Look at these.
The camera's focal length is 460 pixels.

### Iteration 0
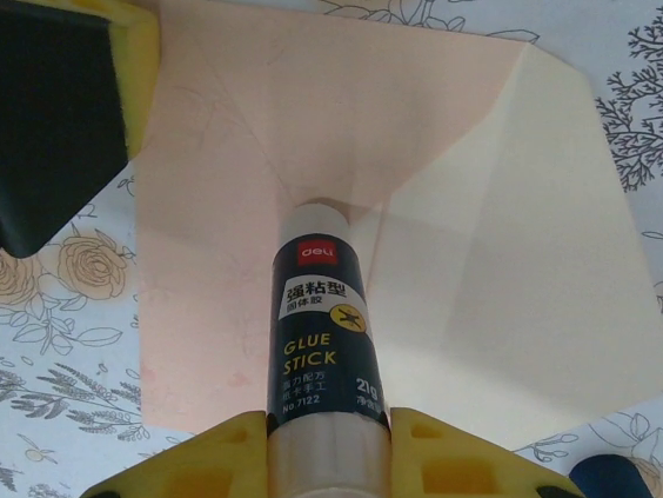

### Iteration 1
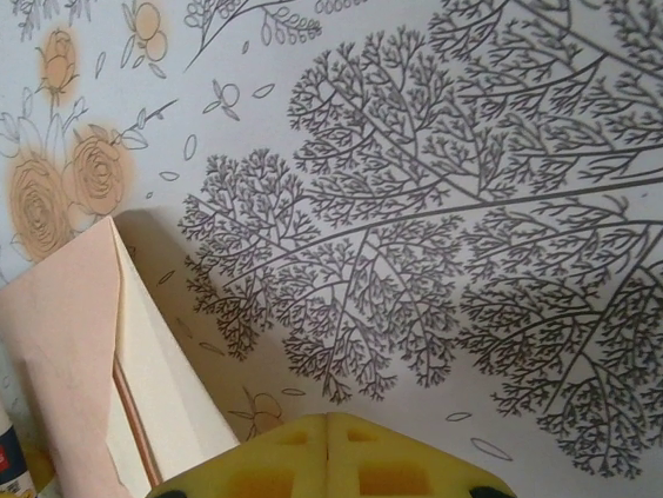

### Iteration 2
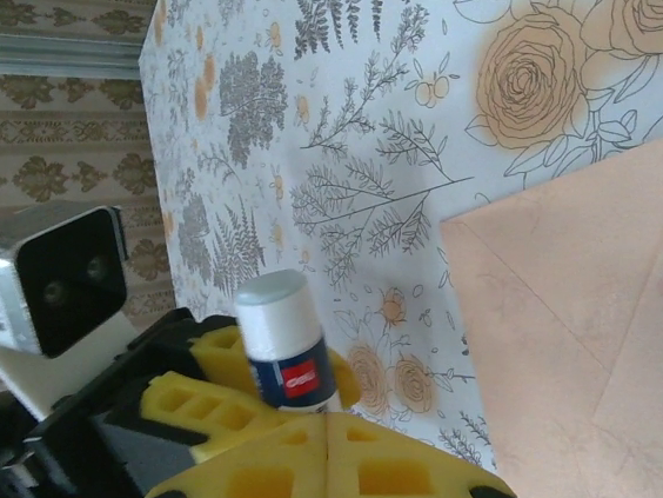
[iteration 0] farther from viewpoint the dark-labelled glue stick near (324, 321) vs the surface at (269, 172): The surface at (269, 172)
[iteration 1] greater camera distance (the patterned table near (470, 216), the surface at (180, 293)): The surface at (180, 293)
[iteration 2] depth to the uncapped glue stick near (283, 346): 0.130 metres
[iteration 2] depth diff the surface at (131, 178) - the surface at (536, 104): 0.595 metres
